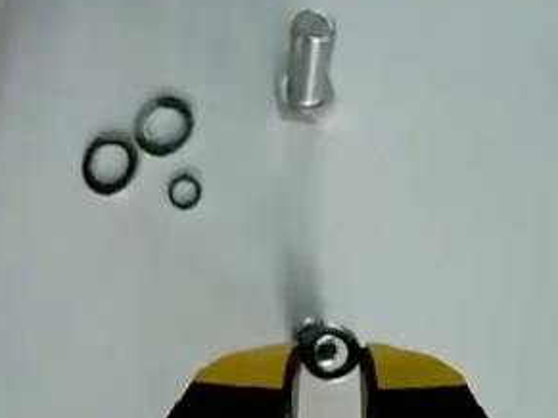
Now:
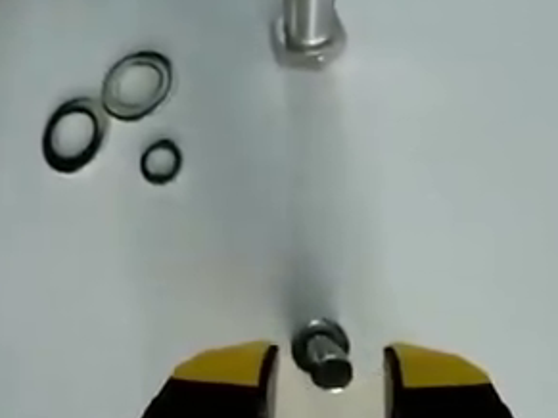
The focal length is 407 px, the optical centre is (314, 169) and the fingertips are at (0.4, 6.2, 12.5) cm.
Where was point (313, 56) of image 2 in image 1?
[309, 114]
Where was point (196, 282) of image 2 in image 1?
[211, 290]
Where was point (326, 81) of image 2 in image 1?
[320, 132]
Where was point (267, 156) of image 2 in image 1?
[270, 192]
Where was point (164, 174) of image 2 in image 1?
[187, 202]
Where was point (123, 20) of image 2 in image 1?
[152, 63]
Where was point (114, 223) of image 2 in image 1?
[142, 243]
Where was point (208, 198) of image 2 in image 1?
[223, 224]
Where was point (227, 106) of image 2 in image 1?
[239, 149]
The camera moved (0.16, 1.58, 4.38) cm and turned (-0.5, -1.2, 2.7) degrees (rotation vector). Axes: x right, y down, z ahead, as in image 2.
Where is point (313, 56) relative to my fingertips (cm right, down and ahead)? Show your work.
In image 1: (309, 114)
Lens distortion: small
Corrected for the turn = (309, 114) rotated by (0.5, 1.2, -2.7) degrees = (315, 110)
Disparity in y = 110 - 56 = 54 px
Pixels from centre = 110 - 169 = -59 px
Depth = (focal length × move down - pixels from centre × move ahead) / disparity = (407 × 1.58 - (-59) × 4.38) / 54 = (643.06 - (-258.42)) / 54 = 901.48 / 54 = 16.7 cm
Right of the camera = (x - centre x) × depth / focal length = (313 - 314) × 16.7 / 407 = 0.0 cm
Down from the camera = (y - centre y) × depth / focal length = (56 - 169) × 16.7 / 407 = -4.6 cm
Offset = (right, down, depth) - fingertips = (0.0, -4.6, 16.7) - (0.4, 6.2, 12.5) = (-0.4, -10.8, 4.2) cm
Between the fingers? no
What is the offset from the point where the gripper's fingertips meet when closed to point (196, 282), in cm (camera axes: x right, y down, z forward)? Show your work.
In image 1: (211, 290)
Lens distortion: small
Corrected for the turn = (211, 290) rotated by (0.5, 1.2, -2.7) degrees = (226, 290)
Disparity in x = 226 - 196 = 30 px
Pixels from centre = 226 - 314 = -88 px
Depth = (focal length × move right - pixels from centre × move ahead) / disparity = (407 × 0.16 - (-88) × 4.38) / 30 = (65.12 - (-385.44)) / 30 = 450.56 / 30 = 15.0 cm
Right of the camera ≈ -4.6 cm
Down from the camera ≈ 4.4 cm
Offset = (right, down, depth) - fingertips = (-4.6, 4.4, 15.0) - (0.4, 6.2, 12.5) = (-5.0, -1.8, 2.5) cm
Between the fingers? no
